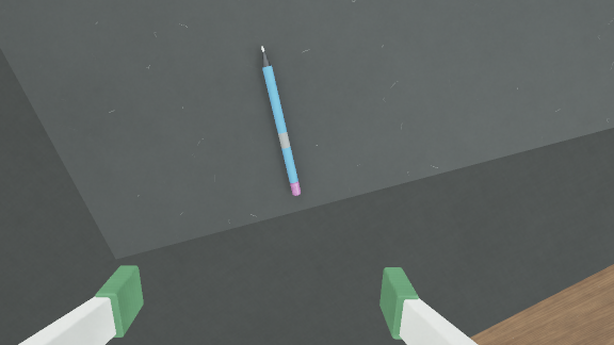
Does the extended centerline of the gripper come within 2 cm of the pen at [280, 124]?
no
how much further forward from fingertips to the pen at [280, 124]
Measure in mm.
158
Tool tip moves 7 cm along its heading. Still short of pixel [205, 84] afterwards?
yes
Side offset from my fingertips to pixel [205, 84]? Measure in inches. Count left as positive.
+2.2
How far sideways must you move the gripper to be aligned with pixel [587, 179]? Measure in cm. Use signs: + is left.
-28.0
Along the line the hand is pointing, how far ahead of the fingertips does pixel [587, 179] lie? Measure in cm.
16.5
